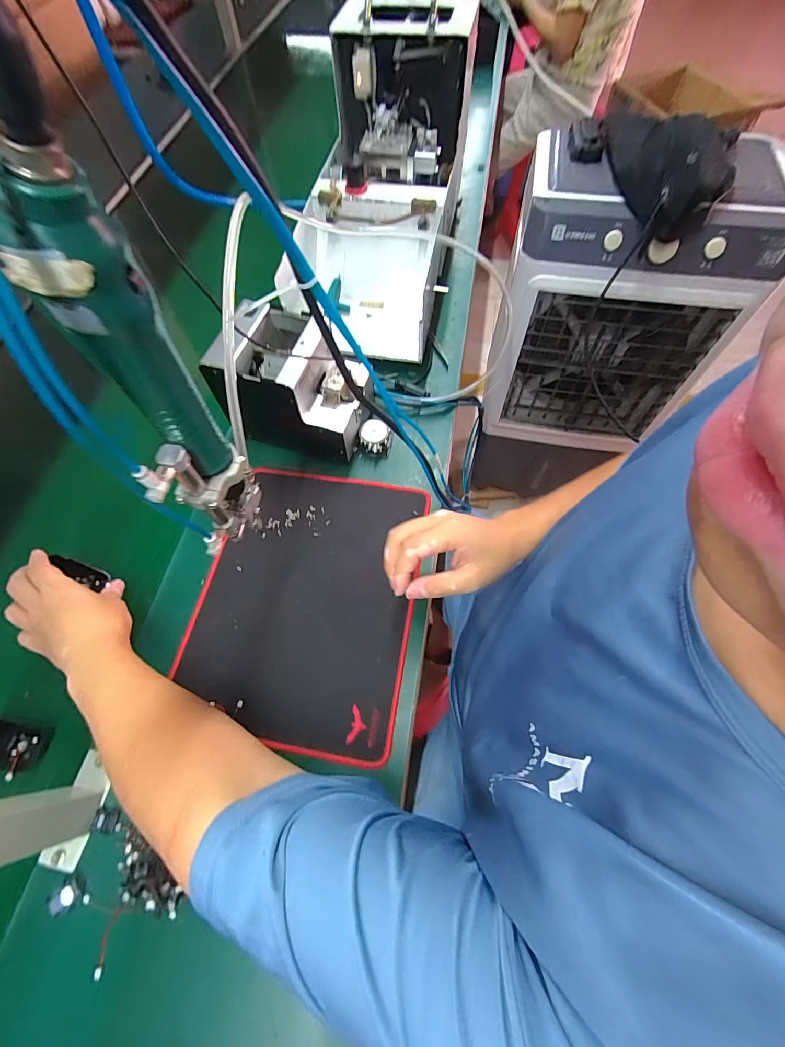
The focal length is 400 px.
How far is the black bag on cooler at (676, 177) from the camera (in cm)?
61.6
